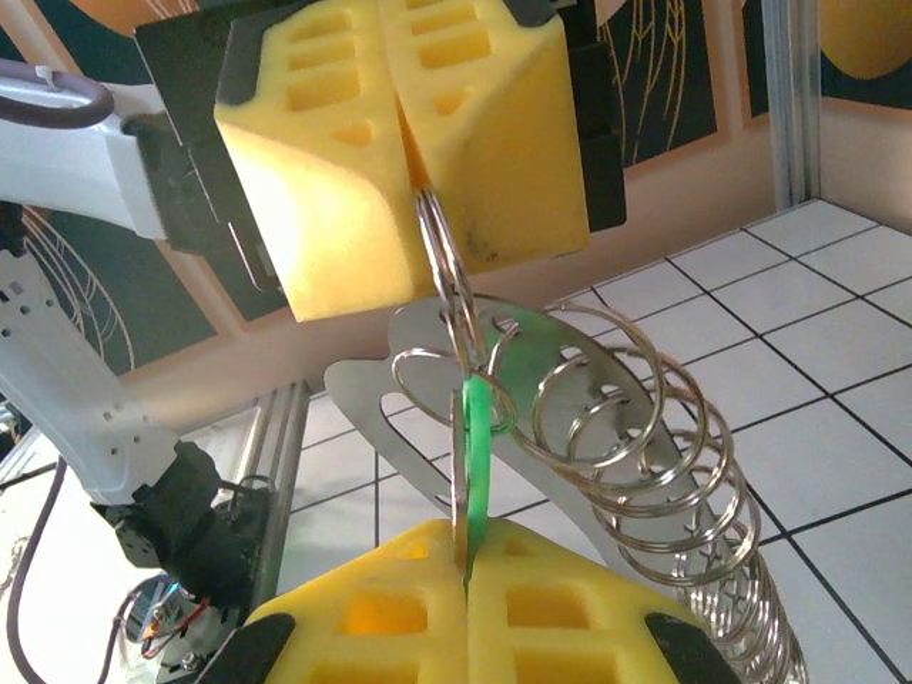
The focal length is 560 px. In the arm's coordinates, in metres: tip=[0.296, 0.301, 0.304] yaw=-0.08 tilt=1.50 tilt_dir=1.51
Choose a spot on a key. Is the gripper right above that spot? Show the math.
Key: pixel (479, 441)
Where the gripper would land: below the image
Gap right in the image ≈ 0.009 m
Gap up in the image ≈ 0.002 m
Image right, in the arm's axes = (cos(yaw), sin(yaw)) = (cos(-0.08), sin(-0.08)) = (0.997, -0.080)
Image up, in the arm's axes = (-sin(yaw), cos(yaw)) = (0.080, 0.997)
Move = gap right × image right + gap up × image up = 0.009 × (0.997, -0.080) + 0.002 × (0.080, 0.997) = (0.009, 0.001) m
Goal = tip + move = (0.296, 0.301) + (0.009, 0.001) = (0.305, 0.302) m
Distance to move = √(0.009² + 0.001²) = 0.009 m
Lined up (within 0.02 m)? 0.009 < 0.02, so yes
